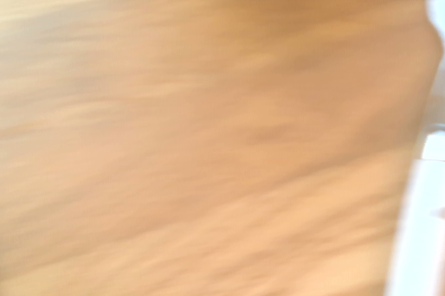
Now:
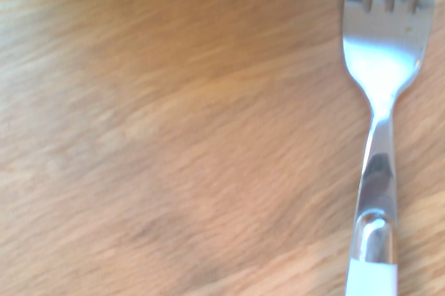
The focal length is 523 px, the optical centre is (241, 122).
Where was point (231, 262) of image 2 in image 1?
[321, 159]
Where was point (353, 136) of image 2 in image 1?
[427, 72]
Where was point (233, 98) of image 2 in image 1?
[336, 33]
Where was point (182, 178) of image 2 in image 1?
[290, 91]
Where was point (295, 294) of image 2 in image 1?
[368, 188]
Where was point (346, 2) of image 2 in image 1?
out of view
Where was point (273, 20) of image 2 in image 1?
out of view
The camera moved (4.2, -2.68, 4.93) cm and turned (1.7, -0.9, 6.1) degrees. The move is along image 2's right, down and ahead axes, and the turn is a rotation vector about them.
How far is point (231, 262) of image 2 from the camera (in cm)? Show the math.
Same point in image 1: (321, 159)
Lens distortion: small
With the camera's turn undone = (321, 159) rotated by (-1.7, 0.9, -6.1) degrees = (334, 166)
Shift in x = 334 - 231 = 103 px
Pixels from centre = 334 - 241 = 93 px
Depth = (focal length * move right - pixels from centre * move ahead) / shift = (523 * 4.2 - 93 * 4.93) / 103 = (2196.6 - 458.49) / 103 = 1738.11 / 103 = 16.9 cm
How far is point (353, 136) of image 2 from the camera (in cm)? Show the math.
Same point in image 1: (427, 72)
Lens distortion: small
With the camera's turn undone = (427, 72) rotated by (-1.7, 0.9, -6.1) degrees = (430, 67)
Shift in x = 430 - 353 = 77 px
Pixels from centre = 430 - 241 = 189 px
Depth = (focal length * move right - pixels from centre * move ahead) / shift = (523 * 4.2 - 189 * 4.93) / 77 = (2196.6 - 931.77) / 77 = 1264.83 / 77 = 16.4 cm
